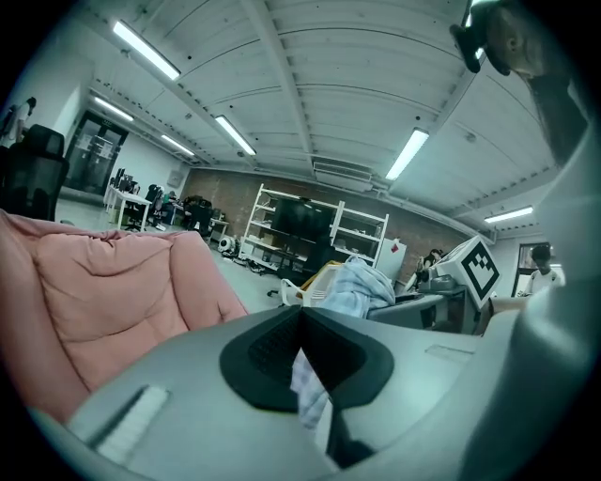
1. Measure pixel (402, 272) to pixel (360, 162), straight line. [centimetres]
Approx. 301.6 centimetres.
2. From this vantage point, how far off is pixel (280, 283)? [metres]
Approx. 2.854 metres.
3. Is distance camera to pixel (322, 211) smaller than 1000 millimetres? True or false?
False.
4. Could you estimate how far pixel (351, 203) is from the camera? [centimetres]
Approx. 371.4 centimetres.
